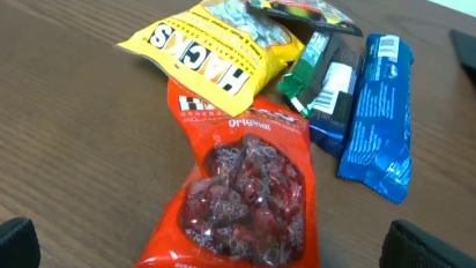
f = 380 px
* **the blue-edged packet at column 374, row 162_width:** 4.2 centimetres
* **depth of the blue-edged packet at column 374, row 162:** 27.5 centimetres
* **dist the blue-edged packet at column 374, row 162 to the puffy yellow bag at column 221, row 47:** 14.2 centimetres
